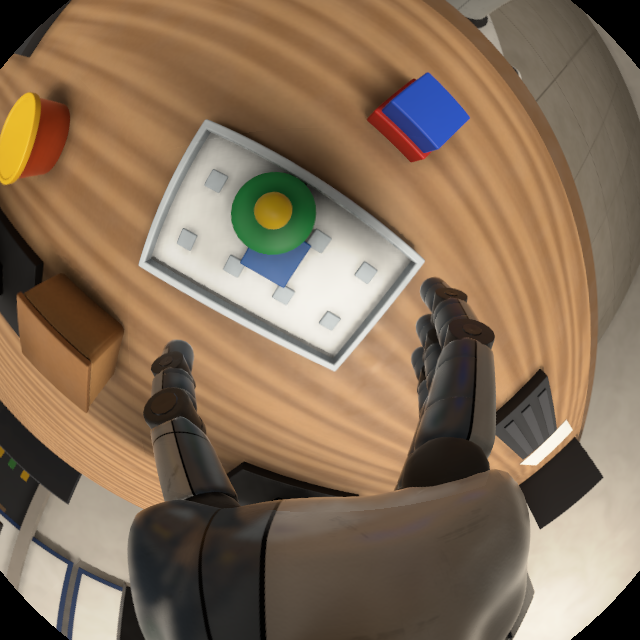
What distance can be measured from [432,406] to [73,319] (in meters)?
0.309

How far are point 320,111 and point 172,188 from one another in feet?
0.444

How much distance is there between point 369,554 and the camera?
1.9 centimetres

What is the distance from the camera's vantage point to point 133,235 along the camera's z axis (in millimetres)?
180

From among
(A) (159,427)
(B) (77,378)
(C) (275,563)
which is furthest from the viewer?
(B) (77,378)

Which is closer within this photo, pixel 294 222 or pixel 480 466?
pixel 480 466

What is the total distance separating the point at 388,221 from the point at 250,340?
0.176m

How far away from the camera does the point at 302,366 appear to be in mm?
263

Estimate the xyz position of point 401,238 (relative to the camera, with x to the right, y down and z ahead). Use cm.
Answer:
(7.4, -7.4, 20.6)

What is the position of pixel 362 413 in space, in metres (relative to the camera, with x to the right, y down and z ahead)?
(0.057, 0.125, 0.309)

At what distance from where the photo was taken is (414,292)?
23.3 centimetres

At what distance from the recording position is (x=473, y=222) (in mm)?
201

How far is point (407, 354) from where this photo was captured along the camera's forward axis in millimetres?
268

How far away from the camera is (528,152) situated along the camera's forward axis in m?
0.159

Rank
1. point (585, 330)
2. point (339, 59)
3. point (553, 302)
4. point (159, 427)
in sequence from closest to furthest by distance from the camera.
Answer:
point (159, 427) → point (339, 59) → point (553, 302) → point (585, 330)

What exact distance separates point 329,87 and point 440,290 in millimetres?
189

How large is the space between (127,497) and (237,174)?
1.014m

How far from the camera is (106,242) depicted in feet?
0.581

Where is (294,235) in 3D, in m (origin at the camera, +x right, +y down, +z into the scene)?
(-0.019, -0.062, 0.171)

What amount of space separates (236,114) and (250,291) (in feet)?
0.524

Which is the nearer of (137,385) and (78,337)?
(78,337)

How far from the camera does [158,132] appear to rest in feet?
0.455
